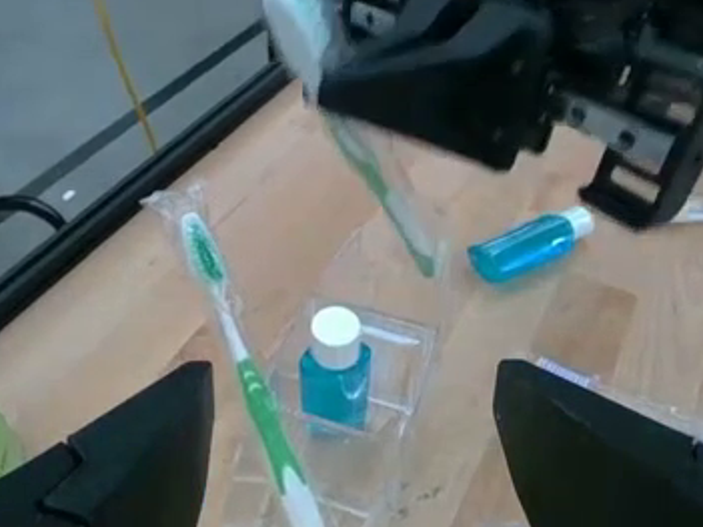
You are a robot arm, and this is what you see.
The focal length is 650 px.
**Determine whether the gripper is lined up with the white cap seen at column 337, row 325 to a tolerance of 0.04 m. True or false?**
false

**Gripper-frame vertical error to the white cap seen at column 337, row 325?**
7.6 cm down

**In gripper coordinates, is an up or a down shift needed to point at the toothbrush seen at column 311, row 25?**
up

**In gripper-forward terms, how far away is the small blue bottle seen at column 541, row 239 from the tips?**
around 31.8 cm

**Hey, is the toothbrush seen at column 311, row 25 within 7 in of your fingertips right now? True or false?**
true

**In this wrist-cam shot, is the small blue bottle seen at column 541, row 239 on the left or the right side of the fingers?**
right

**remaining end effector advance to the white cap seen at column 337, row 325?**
around 18.6 cm

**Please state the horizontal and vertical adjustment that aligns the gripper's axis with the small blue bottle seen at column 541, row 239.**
15.6 cm right and 7.4 cm down

